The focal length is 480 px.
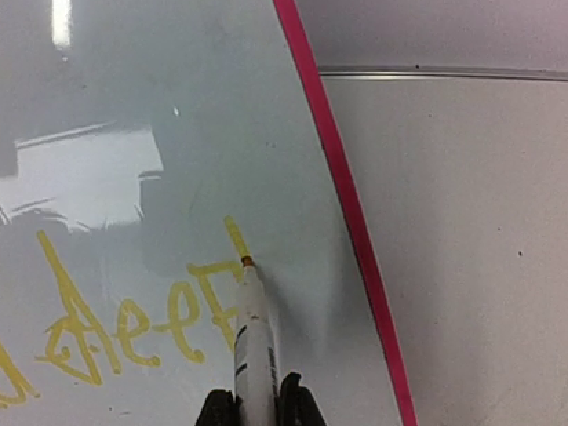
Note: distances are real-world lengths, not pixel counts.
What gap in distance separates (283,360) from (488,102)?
320 mm

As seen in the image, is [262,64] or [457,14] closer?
[262,64]

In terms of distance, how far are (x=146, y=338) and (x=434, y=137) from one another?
29.5 centimetres

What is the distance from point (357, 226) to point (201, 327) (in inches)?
2.42

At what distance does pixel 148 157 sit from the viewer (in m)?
0.14

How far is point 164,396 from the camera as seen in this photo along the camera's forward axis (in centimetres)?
16.3

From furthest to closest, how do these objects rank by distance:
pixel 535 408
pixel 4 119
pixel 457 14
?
pixel 457 14 > pixel 535 408 > pixel 4 119

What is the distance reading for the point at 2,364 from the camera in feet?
0.50

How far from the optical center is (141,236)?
14.4 centimetres

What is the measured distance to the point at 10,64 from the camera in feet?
0.40

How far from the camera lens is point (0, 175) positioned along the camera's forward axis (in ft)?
0.43

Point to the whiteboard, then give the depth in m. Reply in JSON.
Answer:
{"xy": [99, 73], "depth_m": 0.128}

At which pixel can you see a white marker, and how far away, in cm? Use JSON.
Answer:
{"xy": [254, 342], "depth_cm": 11.4}

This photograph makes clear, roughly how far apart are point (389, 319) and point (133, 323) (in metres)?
0.09

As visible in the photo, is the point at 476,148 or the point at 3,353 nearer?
the point at 3,353

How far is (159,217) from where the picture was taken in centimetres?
14.3

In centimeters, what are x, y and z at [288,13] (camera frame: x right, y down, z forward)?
(0.2, -5.7, 12.9)

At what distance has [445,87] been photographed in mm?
401

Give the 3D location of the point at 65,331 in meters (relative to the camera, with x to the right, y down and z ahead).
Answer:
(-0.075, 0.043, 0.150)
